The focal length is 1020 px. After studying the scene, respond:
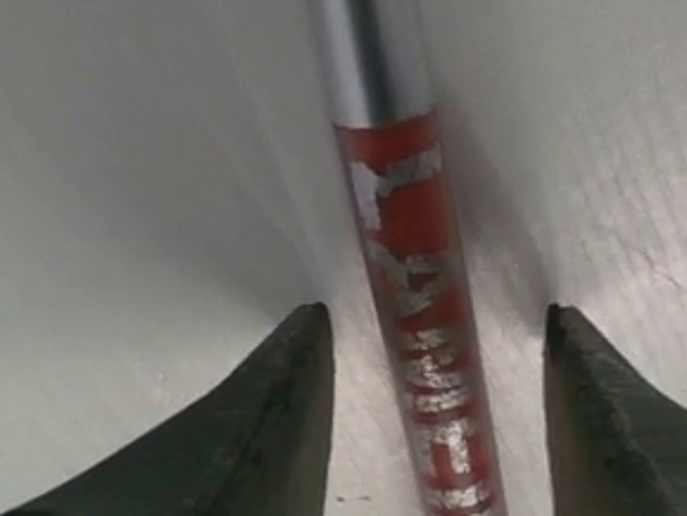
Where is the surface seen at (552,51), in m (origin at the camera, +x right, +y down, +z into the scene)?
(0.028, -0.027, 0.131)

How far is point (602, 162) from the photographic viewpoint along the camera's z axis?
0.138 metres

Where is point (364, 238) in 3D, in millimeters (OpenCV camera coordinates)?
(3, -3, 136)

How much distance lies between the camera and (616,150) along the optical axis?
0.449ft

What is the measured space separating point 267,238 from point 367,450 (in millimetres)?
40

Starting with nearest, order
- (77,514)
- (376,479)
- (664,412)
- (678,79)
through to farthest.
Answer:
(77,514) → (664,412) → (678,79) → (376,479)

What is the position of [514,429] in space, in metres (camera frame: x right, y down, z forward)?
(0.027, 0.027, 0.160)

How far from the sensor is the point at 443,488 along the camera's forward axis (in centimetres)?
15.4

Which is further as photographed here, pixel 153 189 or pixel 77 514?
pixel 153 189

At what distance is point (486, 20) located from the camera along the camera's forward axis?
0.424ft

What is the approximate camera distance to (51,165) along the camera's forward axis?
14.1 centimetres

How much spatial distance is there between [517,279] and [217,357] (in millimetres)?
46

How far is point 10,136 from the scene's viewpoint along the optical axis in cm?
13.9

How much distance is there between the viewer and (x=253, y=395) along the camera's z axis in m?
0.108

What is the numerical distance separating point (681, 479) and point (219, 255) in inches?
3.17

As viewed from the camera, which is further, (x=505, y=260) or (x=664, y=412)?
(x=505, y=260)

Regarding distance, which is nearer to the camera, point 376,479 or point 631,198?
point 631,198

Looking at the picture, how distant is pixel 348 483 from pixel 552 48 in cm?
7.7

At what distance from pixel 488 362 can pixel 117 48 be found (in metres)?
0.070

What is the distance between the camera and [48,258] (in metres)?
0.147

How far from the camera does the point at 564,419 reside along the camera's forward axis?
116 millimetres

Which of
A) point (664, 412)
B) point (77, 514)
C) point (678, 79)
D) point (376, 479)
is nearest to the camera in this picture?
point (77, 514)

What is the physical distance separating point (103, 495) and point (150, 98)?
2.57 inches
